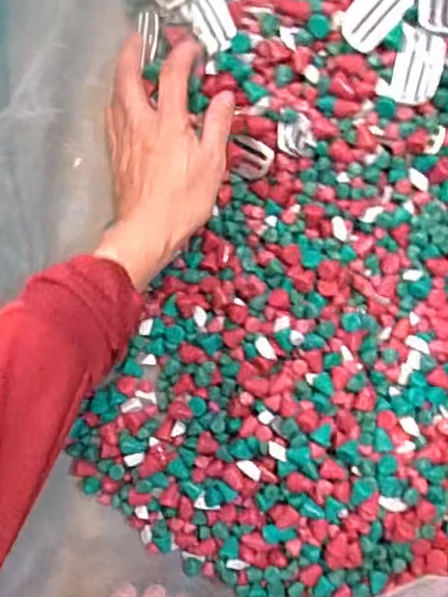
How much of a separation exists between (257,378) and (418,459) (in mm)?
125

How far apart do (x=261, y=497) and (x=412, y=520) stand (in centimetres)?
10.8

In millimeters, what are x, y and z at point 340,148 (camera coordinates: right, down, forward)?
(81, -104, 444)

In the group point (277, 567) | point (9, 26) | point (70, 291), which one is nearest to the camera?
point (70, 291)

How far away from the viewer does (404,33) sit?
1.374ft

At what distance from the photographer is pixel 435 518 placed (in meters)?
0.43

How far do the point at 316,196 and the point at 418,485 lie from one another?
219 mm

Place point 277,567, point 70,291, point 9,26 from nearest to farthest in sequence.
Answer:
1. point 70,291
2. point 9,26
3. point 277,567

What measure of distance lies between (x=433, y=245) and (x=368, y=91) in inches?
4.58

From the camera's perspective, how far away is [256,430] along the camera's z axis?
1.427ft

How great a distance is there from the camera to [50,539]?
1.502 feet

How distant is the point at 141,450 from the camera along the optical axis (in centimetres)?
45.2

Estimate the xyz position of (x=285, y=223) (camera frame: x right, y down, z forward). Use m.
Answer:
(0.045, -0.055, 0.466)

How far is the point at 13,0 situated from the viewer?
0.38m

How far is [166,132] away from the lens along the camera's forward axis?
0.42 metres

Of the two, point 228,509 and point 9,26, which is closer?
point 9,26

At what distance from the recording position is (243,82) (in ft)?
1.48

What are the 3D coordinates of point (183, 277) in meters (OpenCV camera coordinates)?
(-0.030, -0.015, 0.461)

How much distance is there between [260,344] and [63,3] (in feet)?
0.84

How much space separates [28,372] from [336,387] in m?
0.23

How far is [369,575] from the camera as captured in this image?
444 millimetres

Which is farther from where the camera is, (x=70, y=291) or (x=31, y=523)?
(x=31, y=523)
